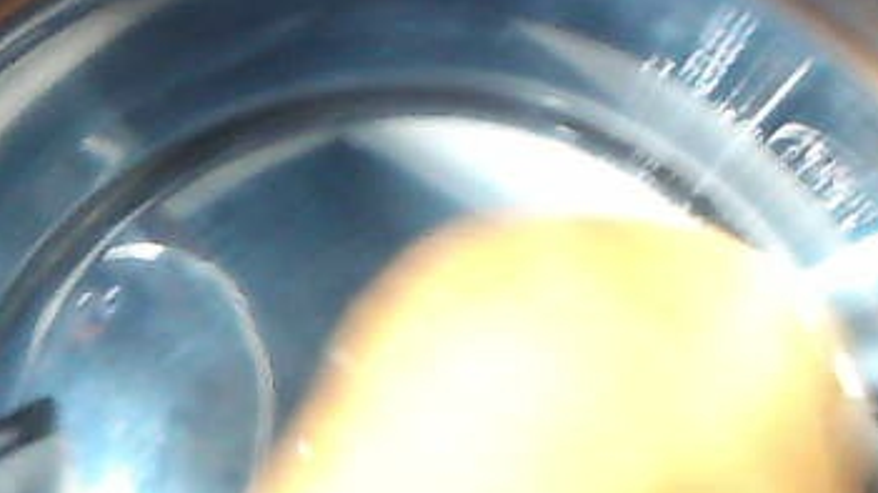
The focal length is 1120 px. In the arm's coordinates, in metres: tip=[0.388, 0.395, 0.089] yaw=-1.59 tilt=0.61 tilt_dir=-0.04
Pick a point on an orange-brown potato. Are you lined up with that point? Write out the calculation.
Orange-brown potato: at (559, 489)
Going straight down, the gripper lands at: (454, 427)
Error right in the picture ≈ 0.007 m
Error up in the picture ≈ -0.007 m
Picture right, in the arm's axes = (cos(yaw), sin(yaw)) = (cos(-1.59), sin(-1.59)) = (-0.019, -1.000)
Picture up, in the arm's axes = (-sin(yaw), cos(yaw)) = (1.000, -0.019)
Move = error right * picture right + error up * picture up = 0.007 * (-0.019, -1.000) + (-0.007) * (1.000, -0.019) = (-0.007, -0.007) m
Target = tip + move = (0.388, 0.395) + (-0.007, -0.007) = (0.381, 0.388) m
Distance to move = sqrt((-0.007)^2 + (-0.007)^2) = 0.010 m
Lined up (within 0.02 m)? 0.010 < 0.02, so yes
